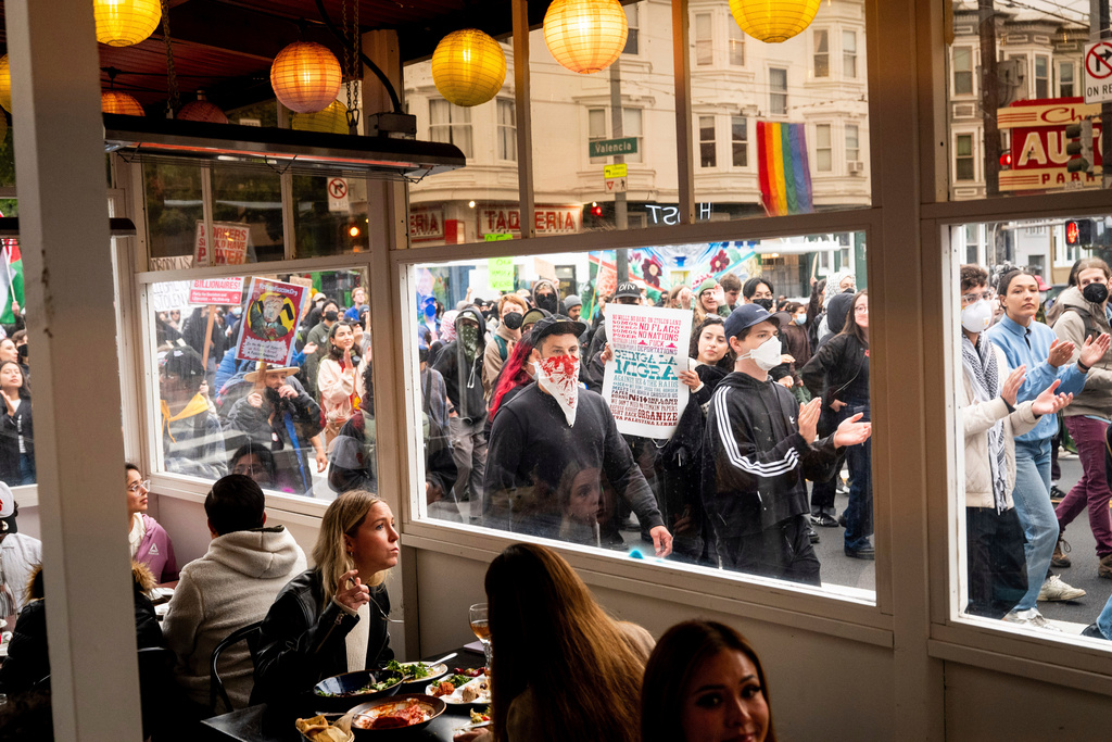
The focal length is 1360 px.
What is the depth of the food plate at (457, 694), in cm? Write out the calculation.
Edges: (425, 692), (490, 688)
Real span ≈ 16.7 cm
Span in the image = sqrt((490 - 425)^2 + (692 - 688)^2) = 65 px
Depth = focal length * real span / span in the image = 1360 * 16.7 / 65 = 349.4 cm
